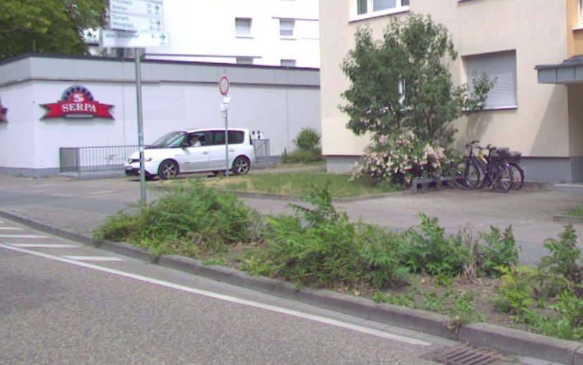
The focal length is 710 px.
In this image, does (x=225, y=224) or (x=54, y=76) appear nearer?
(x=225, y=224)

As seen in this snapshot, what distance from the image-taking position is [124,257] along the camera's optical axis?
1046 cm

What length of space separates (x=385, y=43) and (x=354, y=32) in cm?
446

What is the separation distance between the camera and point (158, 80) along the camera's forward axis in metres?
29.8

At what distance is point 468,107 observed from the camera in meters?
16.6

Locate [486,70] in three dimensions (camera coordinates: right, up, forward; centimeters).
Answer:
(488, 271, 1708)

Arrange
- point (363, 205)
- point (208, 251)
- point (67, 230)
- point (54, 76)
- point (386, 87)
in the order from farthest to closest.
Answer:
1. point (54, 76)
2. point (386, 87)
3. point (363, 205)
4. point (67, 230)
5. point (208, 251)

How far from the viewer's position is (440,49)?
16.2m

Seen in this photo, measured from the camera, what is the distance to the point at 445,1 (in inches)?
698

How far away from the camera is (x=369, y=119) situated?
54.2 feet

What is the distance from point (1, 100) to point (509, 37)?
2171 centimetres

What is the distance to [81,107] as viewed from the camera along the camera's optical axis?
92.1 ft

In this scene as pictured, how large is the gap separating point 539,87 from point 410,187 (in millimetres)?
3593

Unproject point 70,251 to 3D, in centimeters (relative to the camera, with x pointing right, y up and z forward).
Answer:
(-339, -103, 1171)

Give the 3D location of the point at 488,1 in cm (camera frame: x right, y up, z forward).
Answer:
(482, 429, 1660)

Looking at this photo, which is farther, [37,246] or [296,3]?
[296,3]

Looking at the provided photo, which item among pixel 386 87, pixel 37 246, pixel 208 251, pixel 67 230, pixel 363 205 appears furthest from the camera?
pixel 386 87

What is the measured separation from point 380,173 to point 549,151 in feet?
12.9

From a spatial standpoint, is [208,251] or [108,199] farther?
[108,199]

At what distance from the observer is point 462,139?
17.6 metres

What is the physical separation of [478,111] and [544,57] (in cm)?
214

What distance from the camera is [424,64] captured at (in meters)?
16.9

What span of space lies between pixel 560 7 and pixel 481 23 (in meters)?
2.21
